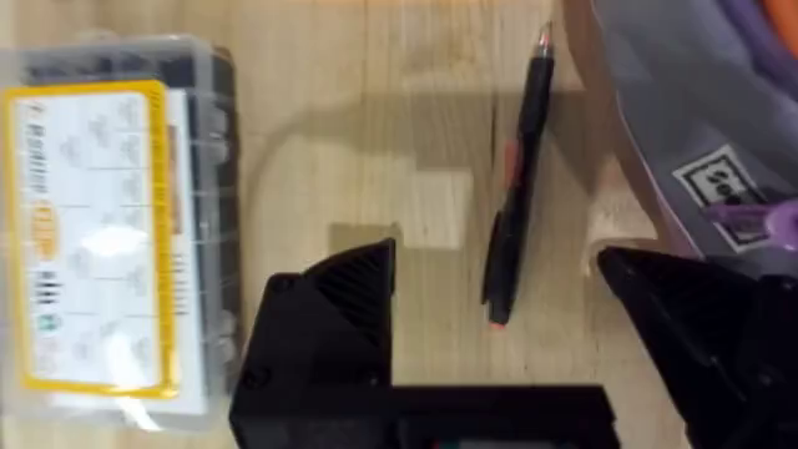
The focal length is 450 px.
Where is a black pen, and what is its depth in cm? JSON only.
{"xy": [511, 222], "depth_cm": 21.9}
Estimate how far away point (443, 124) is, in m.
0.229
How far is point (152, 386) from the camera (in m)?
0.227
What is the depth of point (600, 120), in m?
0.216
